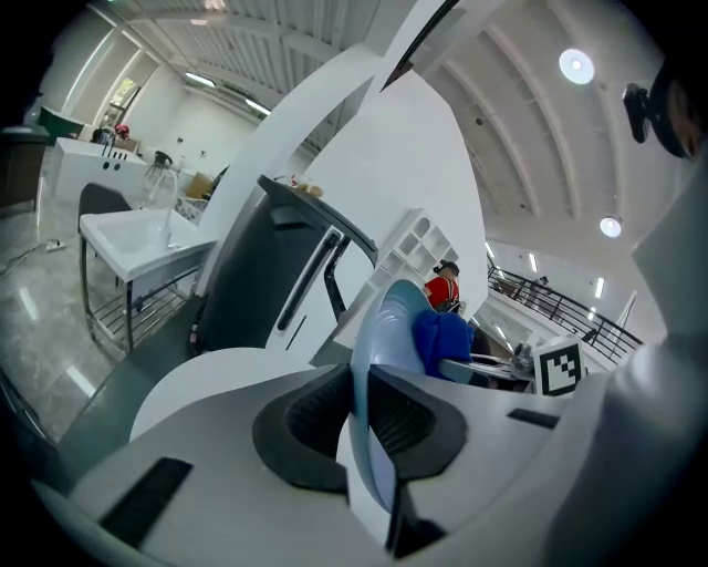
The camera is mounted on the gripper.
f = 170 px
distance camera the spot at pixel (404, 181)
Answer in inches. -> 75.9 in
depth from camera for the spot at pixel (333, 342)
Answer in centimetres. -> 186.7 cm
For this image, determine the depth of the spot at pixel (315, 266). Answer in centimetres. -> 72.3 cm
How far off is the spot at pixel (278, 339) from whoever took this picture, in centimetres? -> 78.1 cm
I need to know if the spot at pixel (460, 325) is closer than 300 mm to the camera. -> Yes
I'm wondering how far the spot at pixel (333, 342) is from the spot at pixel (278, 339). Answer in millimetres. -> 1167 mm
